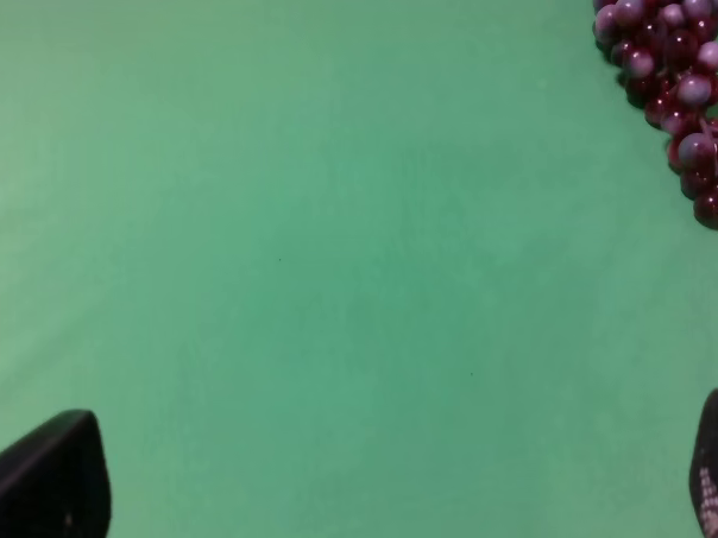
### Which sits in front relative to the camera, the spot at pixel (191, 128) or the spot at pixel (492, 499)?
The spot at pixel (492, 499).

### how far is it the spot at pixel (657, 405) to the spot at pixel (277, 192)
23.2 cm.

### Looking at this photo, what's the depth of the spot at pixel (616, 144)?
43.7 cm.

### Distance, the spot at pixel (492, 499) to the spot at pixel (203, 184)?
23.5 cm.

### From where the camera stands, is the spot at pixel (115, 412) or the spot at pixel (277, 192) closer?
The spot at pixel (115, 412).

### How far into the scene is the spot at pixel (203, 184), counting from the camera?
42.4 cm.

### distance camera the spot at pixel (657, 405)
35.5 cm.

### What's the spatial distance between the spot at pixel (616, 144) and the spot at pixel (115, 412)?
32.0 cm.

